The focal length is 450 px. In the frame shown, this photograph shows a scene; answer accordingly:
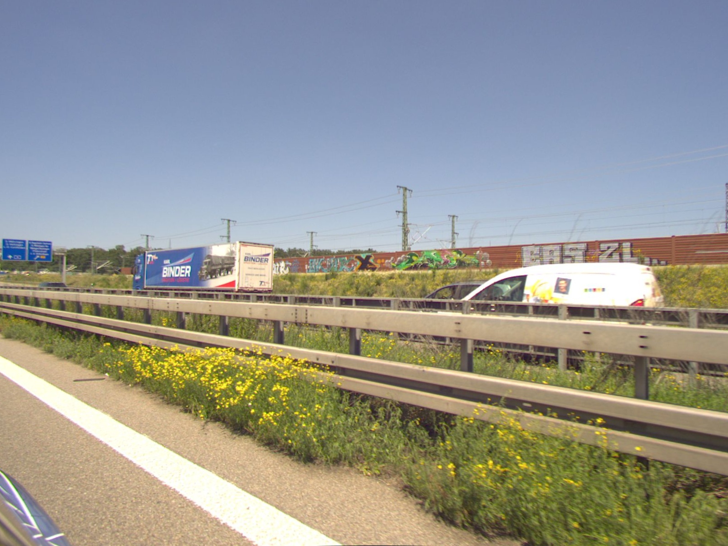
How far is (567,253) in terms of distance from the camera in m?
35.9

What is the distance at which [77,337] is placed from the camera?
10.1 m

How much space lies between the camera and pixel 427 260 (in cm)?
4531

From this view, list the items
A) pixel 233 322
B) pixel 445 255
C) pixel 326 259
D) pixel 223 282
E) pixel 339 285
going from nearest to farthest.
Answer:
pixel 233 322, pixel 223 282, pixel 445 255, pixel 339 285, pixel 326 259

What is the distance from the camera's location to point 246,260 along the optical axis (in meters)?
26.8

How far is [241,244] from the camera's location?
89.1ft

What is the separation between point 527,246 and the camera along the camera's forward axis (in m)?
38.2

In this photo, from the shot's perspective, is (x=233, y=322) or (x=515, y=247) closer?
(x=233, y=322)

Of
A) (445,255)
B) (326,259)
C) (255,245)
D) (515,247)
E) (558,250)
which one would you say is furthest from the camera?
(326,259)

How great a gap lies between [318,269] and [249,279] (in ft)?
99.1

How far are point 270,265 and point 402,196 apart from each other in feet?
117

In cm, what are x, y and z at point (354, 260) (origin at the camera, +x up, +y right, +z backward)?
(138, -112, -5240)

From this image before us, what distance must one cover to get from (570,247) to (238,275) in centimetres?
2544

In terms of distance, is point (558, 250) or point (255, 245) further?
point (558, 250)

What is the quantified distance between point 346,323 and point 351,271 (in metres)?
34.2

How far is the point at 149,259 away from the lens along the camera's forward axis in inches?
1436

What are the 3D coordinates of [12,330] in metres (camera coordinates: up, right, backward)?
(-1.42, -9.01, -11.94)

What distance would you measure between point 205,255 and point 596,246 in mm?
28605

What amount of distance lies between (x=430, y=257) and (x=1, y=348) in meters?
37.9

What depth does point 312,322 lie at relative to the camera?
62.8 ft

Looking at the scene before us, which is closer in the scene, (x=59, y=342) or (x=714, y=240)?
(x=59, y=342)

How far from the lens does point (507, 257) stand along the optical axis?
39.4 metres

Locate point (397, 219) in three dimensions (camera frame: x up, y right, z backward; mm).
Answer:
(6718, 4268, -58163)
